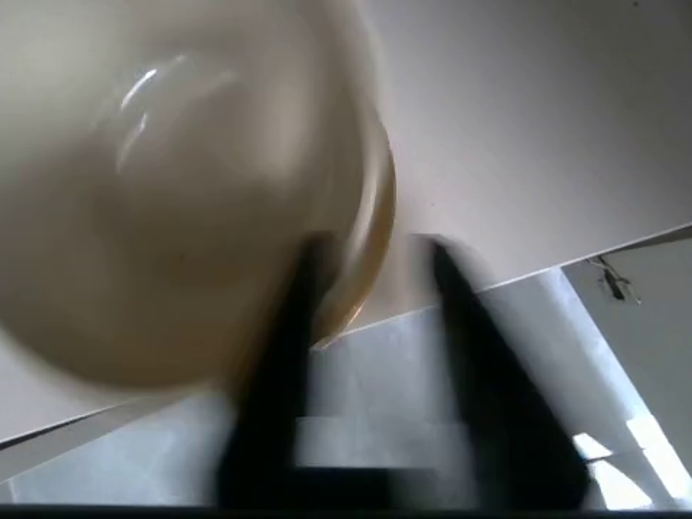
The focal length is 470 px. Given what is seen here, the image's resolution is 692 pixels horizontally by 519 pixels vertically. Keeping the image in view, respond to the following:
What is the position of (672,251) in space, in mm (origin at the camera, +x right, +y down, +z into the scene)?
(193, -5, 280)

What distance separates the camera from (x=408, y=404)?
62.8 cm

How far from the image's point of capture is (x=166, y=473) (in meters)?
0.68

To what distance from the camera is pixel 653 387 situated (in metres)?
0.41

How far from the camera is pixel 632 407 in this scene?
577mm

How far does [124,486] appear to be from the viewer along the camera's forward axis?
2.263 feet

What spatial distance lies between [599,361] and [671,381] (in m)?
0.22

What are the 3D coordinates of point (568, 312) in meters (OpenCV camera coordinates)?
(0.280, 0.066, 0.597)

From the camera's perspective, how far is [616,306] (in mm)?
403

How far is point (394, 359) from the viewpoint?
0.64m

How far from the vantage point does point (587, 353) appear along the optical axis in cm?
58.9

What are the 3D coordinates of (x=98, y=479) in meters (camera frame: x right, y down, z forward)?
(-0.370, 0.329, 0.697)

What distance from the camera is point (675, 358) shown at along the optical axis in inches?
13.59
